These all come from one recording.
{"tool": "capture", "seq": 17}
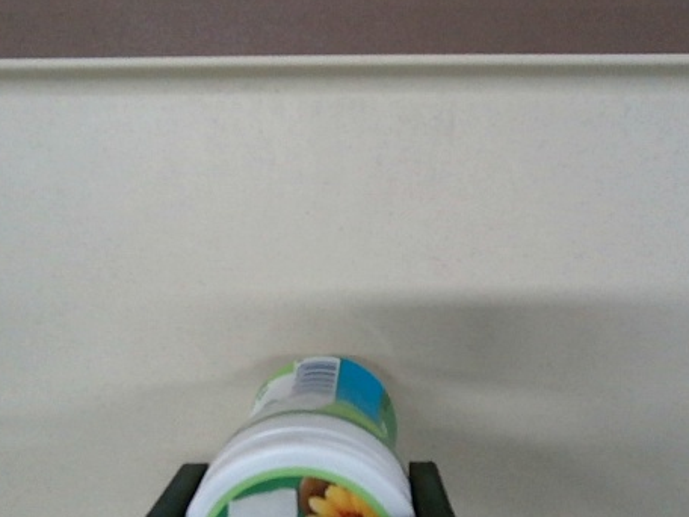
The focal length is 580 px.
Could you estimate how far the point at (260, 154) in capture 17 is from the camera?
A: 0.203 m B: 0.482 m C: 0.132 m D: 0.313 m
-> A
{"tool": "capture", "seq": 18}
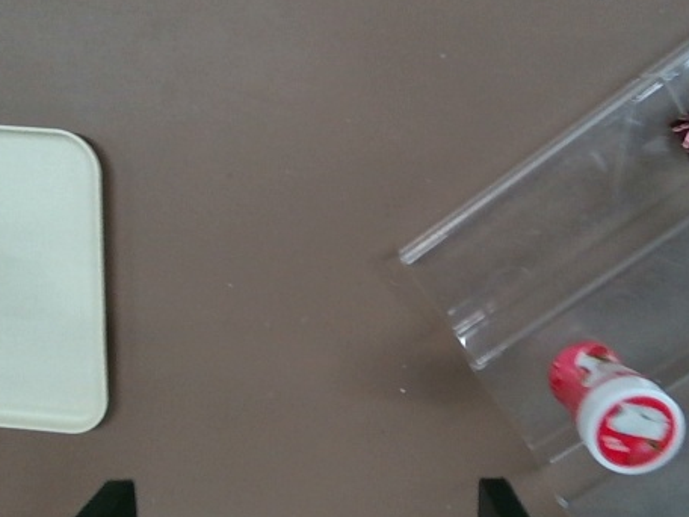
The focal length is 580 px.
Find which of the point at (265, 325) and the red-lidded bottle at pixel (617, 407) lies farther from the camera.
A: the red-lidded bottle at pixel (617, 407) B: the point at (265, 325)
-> B
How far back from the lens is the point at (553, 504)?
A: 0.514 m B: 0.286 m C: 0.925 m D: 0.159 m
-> A
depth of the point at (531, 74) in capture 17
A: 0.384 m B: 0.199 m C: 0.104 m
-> B
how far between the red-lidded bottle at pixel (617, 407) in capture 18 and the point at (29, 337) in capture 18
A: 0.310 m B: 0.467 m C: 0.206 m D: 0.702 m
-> B
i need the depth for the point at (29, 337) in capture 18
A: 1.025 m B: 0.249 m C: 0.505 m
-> C
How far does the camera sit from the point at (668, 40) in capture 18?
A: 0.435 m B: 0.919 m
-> A
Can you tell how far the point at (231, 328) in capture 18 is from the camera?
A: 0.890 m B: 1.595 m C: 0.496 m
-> C
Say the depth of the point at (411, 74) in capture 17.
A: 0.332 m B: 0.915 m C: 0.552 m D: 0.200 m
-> D
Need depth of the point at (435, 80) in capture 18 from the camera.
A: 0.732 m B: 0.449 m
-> B
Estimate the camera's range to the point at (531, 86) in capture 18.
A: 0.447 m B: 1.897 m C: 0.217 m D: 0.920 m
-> A
